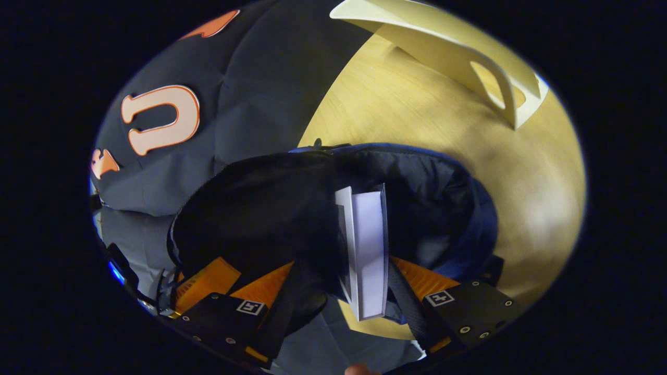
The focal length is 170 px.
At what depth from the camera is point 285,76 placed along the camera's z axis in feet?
1.076

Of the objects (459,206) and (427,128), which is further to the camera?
(427,128)

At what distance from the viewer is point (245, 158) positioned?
0.563 meters

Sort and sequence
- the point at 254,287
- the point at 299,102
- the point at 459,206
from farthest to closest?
the point at 299,102 > the point at 459,206 > the point at 254,287

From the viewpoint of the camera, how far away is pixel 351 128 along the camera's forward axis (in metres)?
0.357

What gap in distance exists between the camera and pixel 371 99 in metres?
0.295

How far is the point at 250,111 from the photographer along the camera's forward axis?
1.298ft

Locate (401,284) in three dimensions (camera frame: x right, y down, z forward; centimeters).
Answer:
(4.7, 7.5, 9.5)

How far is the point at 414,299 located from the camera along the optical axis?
0.236 ft

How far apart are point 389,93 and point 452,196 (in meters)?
0.237

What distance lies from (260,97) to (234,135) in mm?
178

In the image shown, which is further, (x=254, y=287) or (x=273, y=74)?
(x=273, y=74)

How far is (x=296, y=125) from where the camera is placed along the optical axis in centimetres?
53.7

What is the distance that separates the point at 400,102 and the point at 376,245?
263 millimetres

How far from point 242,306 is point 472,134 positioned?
28.1cm

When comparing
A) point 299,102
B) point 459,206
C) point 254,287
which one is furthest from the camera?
point 299,102

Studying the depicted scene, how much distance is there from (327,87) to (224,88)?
0.999ft

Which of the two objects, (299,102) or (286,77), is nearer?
(286,77)

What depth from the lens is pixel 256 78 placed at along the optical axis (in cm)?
29.4

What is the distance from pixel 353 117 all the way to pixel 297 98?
21.5cm

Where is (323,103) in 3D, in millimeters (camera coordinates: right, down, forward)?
(-38, -318, 464)

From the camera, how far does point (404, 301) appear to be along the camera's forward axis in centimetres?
8.0

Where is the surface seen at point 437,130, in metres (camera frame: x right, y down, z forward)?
(0.144, -0.097, 0.191)
